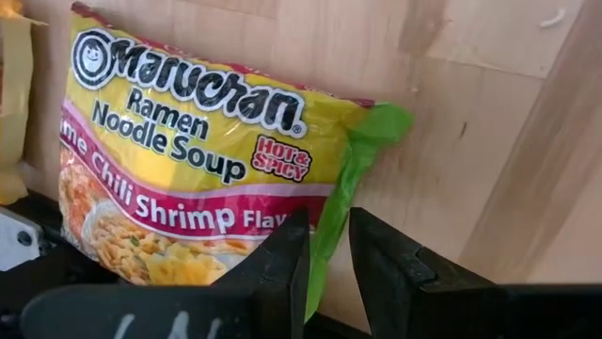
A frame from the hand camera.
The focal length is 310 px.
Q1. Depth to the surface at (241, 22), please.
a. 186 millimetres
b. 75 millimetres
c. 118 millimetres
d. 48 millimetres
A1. c. 118 millimetres

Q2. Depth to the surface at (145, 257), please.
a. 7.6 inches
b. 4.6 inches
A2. b. 4.6 inches

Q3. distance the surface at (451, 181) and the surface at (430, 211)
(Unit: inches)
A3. 0.6 inches

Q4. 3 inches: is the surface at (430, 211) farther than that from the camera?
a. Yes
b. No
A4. a. Yes

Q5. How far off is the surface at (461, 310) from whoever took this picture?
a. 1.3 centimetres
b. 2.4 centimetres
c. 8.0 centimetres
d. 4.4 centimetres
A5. d. 4.4 centimetres

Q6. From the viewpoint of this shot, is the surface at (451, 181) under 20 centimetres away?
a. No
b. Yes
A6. b. Yes

